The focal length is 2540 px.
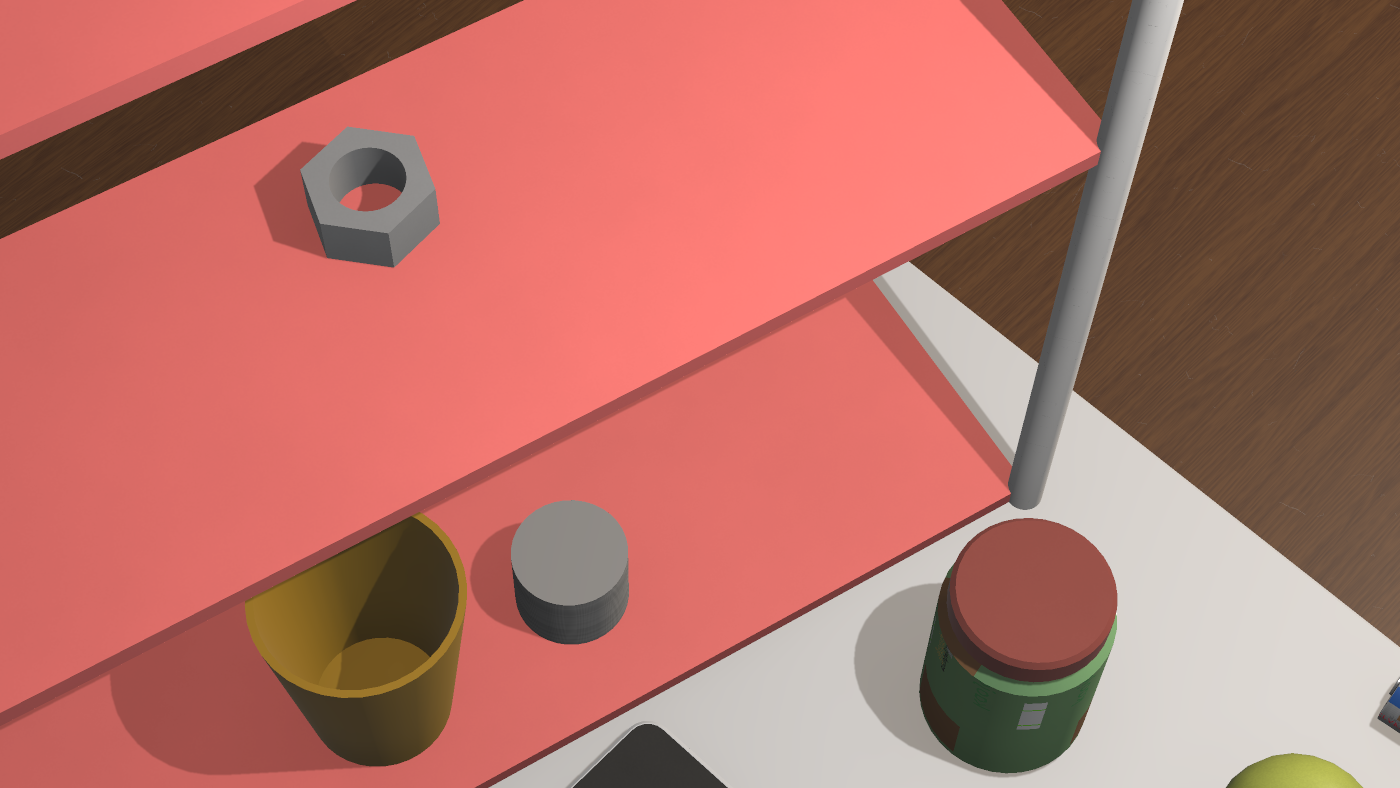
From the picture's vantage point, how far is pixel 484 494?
3.475 feet

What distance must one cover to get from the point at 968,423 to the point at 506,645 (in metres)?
0.219

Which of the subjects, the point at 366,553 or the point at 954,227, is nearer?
the point at 954,227

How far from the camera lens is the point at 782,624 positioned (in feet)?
3.405

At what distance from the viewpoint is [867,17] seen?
0.876 m

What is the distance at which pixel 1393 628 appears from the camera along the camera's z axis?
171.0cm

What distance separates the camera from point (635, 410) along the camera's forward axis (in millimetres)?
1080

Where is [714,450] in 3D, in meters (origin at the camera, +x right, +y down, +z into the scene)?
(0.006, 0.024, 1.071)

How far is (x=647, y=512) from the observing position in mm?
1056

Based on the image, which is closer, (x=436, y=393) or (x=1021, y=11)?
(x=436, y=393)

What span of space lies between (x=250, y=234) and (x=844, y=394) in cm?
33.6

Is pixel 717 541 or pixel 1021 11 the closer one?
pixel 717 541

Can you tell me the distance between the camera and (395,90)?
85.7cm

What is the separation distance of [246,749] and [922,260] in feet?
3.107

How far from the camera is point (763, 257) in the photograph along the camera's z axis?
0.826 metres

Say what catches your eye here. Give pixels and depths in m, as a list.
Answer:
- nut [359, 168]: 0.829 m
- cylinder [570, 572]: 1.000 m

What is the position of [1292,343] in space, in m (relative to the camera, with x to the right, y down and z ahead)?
(0.426, -0.036, 1.821)

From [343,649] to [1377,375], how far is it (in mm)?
1016
